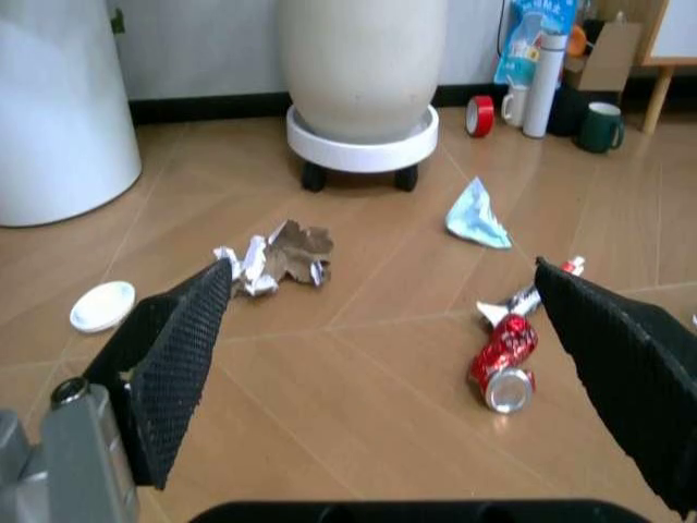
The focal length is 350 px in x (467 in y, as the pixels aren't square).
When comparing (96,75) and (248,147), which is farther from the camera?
(248,147)

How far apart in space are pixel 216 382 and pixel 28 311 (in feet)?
1.233

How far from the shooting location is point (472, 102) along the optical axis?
1106 mm

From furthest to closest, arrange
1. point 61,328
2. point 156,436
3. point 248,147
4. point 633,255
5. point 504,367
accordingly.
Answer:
point 248,147, point 633,255, point 61,328, point 504,367, point 156,436

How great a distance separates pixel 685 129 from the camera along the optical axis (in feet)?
3.799

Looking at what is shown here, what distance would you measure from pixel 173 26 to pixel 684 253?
1.402 m

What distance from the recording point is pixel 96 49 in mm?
753

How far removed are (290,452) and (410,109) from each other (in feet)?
1.932

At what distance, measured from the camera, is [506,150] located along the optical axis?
104.3 cm

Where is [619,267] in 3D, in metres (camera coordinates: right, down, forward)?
(0.536, 0.003, 0.680)

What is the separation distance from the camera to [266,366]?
524mm

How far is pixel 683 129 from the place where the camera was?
45.58 inches

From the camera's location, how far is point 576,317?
9.9cm

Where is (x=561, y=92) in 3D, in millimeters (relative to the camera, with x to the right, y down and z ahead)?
(668, -400, 1073)

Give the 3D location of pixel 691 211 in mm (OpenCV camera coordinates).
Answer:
(816, -95, 820)

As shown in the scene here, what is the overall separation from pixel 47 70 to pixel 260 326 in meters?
0.577

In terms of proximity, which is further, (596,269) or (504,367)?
(596,269)

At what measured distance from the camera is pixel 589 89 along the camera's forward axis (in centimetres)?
105.4

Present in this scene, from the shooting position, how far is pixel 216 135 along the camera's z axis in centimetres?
112.1

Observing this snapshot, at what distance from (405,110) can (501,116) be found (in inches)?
22.30

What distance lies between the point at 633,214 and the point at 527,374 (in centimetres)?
59.0

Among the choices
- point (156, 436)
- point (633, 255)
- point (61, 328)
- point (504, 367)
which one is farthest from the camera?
point (633, 255)

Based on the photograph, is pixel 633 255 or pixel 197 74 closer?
pixel 633 255
